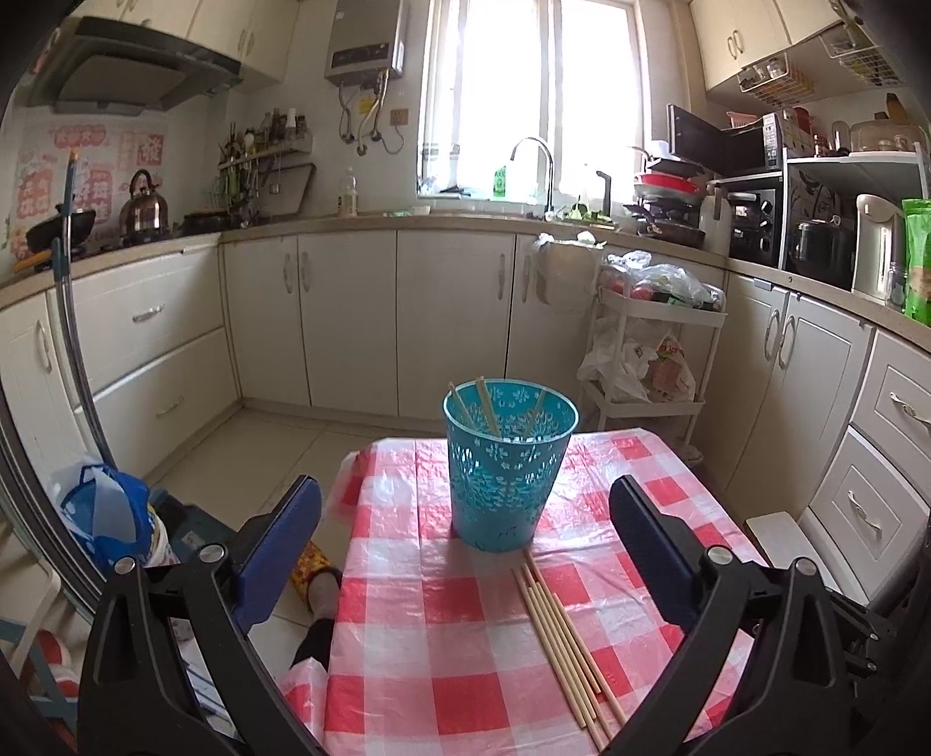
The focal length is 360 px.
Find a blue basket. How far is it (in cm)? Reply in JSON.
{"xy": [502, 481], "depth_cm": 31.4}
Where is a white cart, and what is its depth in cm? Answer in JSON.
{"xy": [606, 300], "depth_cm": 89.8}
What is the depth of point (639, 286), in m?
0.81
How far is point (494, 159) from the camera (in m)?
1.46
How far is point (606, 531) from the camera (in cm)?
39.0
